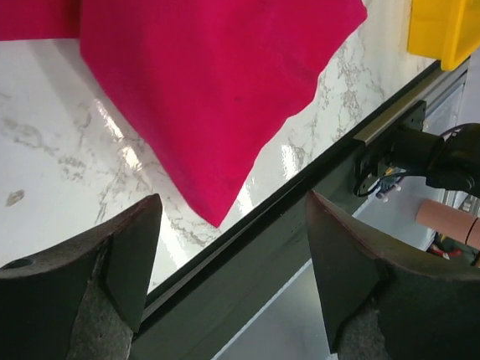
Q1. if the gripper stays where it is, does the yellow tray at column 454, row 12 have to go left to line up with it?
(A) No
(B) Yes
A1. (B) Yes

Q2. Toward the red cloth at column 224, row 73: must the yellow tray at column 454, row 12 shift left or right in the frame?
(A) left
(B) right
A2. (A) left

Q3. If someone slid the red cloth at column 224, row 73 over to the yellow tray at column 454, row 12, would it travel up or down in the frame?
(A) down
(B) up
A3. (B) up

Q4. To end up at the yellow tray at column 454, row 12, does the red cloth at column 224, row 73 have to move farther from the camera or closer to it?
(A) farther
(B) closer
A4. (A) farther

